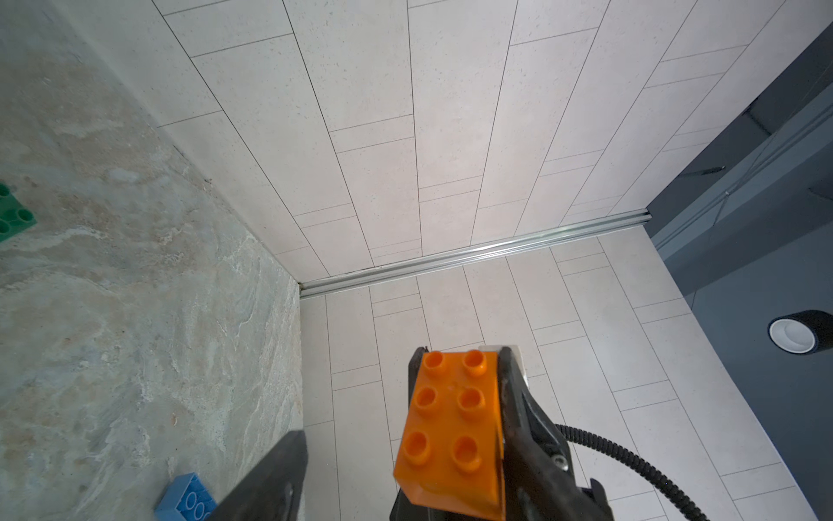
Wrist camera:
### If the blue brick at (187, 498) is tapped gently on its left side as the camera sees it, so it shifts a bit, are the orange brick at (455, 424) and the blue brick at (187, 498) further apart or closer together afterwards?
Closer together

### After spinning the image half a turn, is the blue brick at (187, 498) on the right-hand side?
Yes

